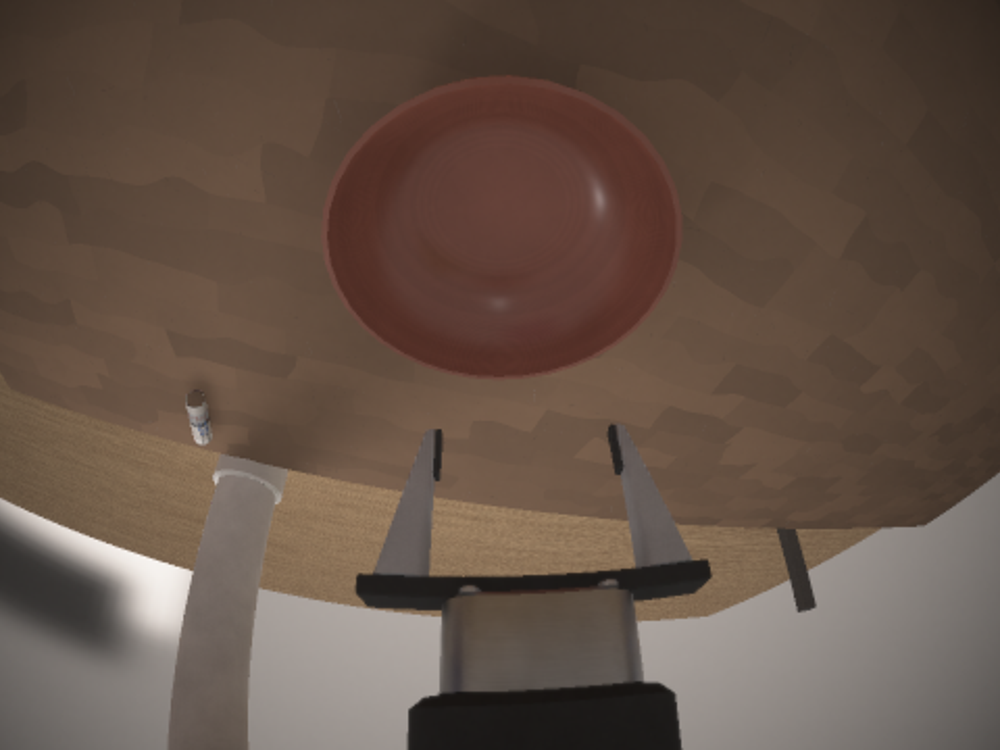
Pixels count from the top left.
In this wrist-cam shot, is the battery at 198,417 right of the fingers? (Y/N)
N
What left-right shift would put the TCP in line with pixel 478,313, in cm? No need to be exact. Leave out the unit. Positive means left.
+2
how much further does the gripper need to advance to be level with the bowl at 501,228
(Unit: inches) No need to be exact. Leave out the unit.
6
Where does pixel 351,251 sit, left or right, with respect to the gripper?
left
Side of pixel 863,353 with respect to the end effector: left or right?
right
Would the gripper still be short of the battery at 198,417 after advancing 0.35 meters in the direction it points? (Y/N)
N
